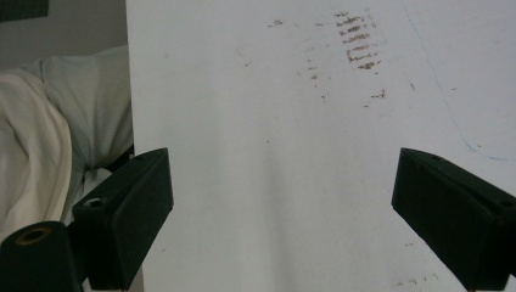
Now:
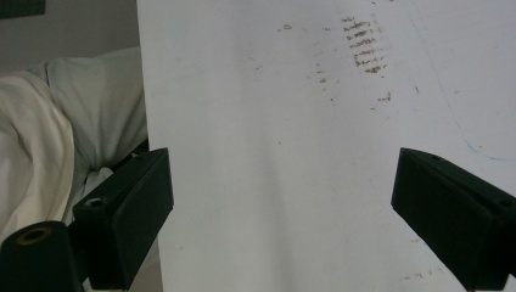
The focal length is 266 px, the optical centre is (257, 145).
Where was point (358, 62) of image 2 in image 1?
[351, 58]
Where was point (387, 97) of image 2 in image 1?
[381, 94]
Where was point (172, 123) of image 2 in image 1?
[159, 121]
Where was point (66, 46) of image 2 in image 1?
[70, 45]
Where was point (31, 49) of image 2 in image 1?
[36, 48]
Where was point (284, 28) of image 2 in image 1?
[275, 23]
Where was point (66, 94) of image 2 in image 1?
[61, 92]
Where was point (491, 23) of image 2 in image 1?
[493, 16]
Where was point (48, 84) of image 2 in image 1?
[43, 82]
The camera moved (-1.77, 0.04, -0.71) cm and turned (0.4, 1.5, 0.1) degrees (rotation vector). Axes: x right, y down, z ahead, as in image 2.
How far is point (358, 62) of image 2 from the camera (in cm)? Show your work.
In image 1: (351, 58)
Lens distortion: small
With the camera's turn undone = (351, 58) rotated by (-0.4, -1.5, -0.1) degrees = (343, 61)
Shift in x = 343 - 358 = -15 px
Pixels from centre = 343 - 257 = 86 px
Depth = (focal length * move right - pixels from centre * move ahead) / shift = (266 * (-1.77) - 86 * (-0.71)) / (-15) = (-470.82 - (-61.06)) / (-15) = -409.76 / (-15) = 27.3 cm
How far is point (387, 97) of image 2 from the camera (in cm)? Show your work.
In image 1: (381, 94)
Lens distortion: small
With the camera's turn undone = (381, 94) rotated by (-0.4, -1.5, -0.1) degrees = (372, 96)
Shift in x = 372 - 387 = -15 px
Pixels from centre = 372 - 257 = 115 px
Depth = (focal length * move right - pixels from centre * move ahead) / shift = (266 * (-1.77) - 115 * (-0.71)) / (-15) = (-470.82 - (-81.65)) / (-15) = -389.17 / (-15) = 25.9 cm
